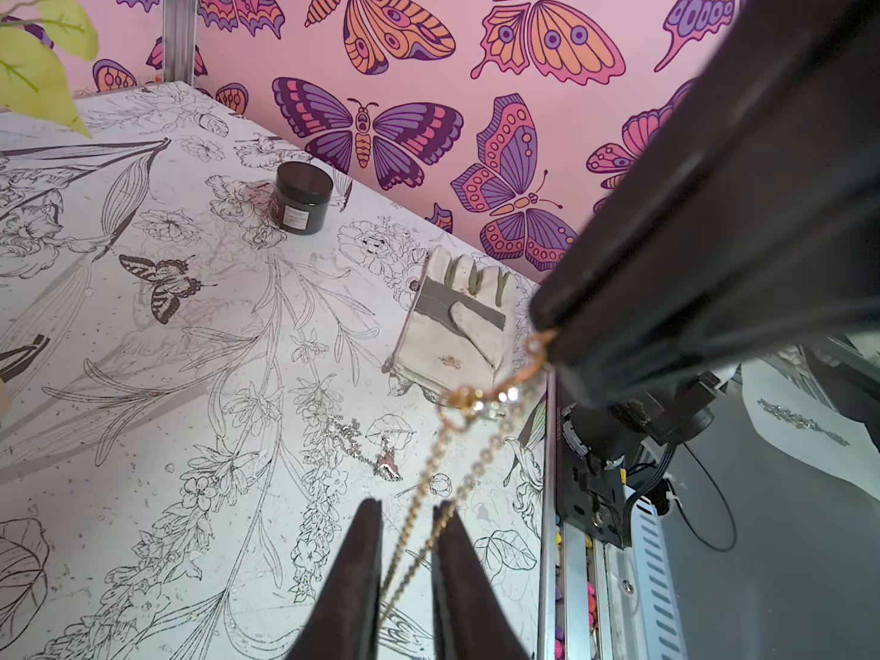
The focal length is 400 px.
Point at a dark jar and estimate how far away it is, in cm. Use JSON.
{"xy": [303, 187], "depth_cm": 48.3}
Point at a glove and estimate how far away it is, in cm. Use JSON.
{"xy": [454, 347], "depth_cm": 46.9}
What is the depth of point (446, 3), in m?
0.544
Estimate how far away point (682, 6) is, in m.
0.470
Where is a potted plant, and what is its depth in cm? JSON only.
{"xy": [12, 63], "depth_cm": 22.5}
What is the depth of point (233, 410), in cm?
32.6
